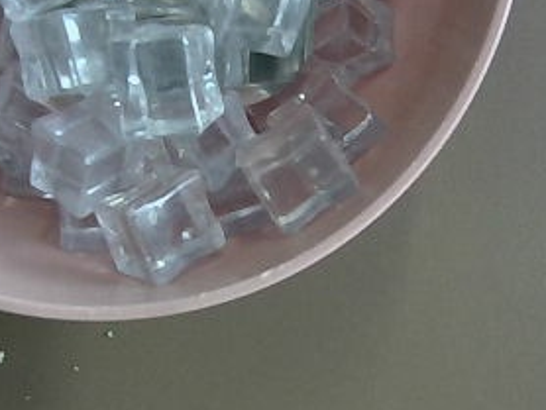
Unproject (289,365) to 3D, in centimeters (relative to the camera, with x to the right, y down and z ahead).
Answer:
(0.6, 5.6, 31.4)

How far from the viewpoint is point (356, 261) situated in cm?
31.4

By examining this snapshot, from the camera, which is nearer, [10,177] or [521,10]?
[10,177]

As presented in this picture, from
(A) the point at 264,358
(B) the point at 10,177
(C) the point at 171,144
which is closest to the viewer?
(C) the point at 171,144

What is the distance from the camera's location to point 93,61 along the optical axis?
0.225m

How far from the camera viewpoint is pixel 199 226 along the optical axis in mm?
238

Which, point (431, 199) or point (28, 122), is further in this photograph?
point (431, 199)

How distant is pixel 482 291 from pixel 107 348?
0.132 m

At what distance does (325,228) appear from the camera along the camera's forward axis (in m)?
0.226

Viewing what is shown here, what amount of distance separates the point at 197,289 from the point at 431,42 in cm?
9.6

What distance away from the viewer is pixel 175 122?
0.225 m

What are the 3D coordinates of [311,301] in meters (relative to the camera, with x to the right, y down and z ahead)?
(0.013, 0.033, 0.314)

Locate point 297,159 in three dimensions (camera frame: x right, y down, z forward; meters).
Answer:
(0.006, -0.012, 0.239)

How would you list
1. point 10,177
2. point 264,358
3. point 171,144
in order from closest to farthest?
point 171,144
point 10,177
point 264,358

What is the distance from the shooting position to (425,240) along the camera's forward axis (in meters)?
0.315

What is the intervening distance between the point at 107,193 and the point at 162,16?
0.047 metres

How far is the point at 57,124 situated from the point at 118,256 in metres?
0.037

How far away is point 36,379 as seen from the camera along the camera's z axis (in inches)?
12.18

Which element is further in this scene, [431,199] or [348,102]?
[431,199]

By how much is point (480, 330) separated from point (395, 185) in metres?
0.118

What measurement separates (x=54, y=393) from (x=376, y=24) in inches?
6.42

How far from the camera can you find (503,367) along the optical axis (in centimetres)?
31.7

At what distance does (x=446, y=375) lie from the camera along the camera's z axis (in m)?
0.316
